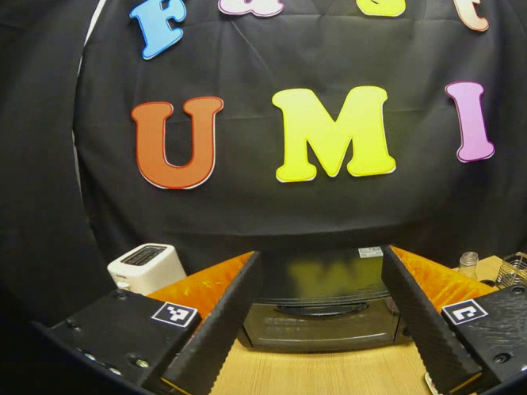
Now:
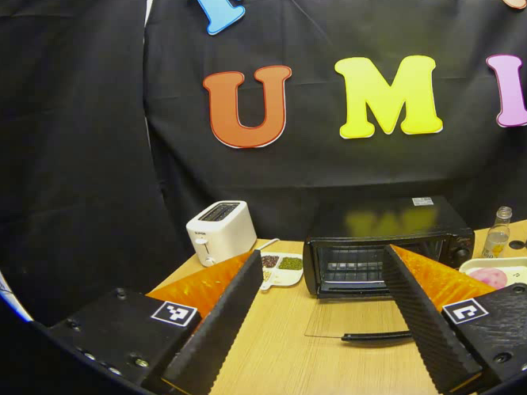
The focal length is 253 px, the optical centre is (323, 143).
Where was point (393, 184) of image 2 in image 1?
[340, 233]
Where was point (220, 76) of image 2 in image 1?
[149, 106]
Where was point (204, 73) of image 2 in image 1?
[133, 101]
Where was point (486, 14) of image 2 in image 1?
[445, 39]
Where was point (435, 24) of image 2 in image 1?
[388, 50]
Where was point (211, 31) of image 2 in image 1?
[145, 55]
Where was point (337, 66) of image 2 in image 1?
[276, 98]
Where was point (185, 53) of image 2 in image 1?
[118, 78]
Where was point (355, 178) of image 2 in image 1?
[293, 226]
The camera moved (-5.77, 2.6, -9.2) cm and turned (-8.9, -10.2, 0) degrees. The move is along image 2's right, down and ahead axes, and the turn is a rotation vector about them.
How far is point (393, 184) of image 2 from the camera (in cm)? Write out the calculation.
In image 1: (340, 233)
Lens distortion: too large to triangulate
Depth by eye ≈ 73.9 cm
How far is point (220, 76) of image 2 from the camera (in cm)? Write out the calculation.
In image 1: (149, 106)
Lens distortion: too large to triangulate
Depth by eye ≈ 75.7 cm
